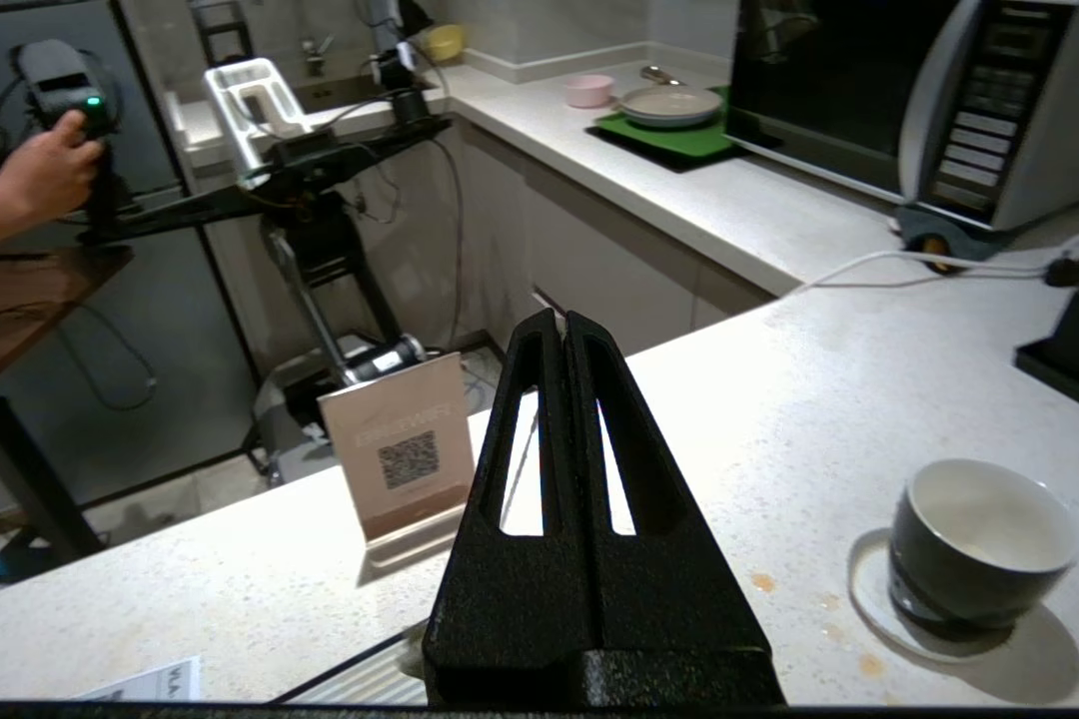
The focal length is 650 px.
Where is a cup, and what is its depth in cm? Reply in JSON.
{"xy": [985, 535], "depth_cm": 43.4}
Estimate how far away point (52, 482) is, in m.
1.26
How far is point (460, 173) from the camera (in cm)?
171.2
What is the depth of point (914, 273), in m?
0.79
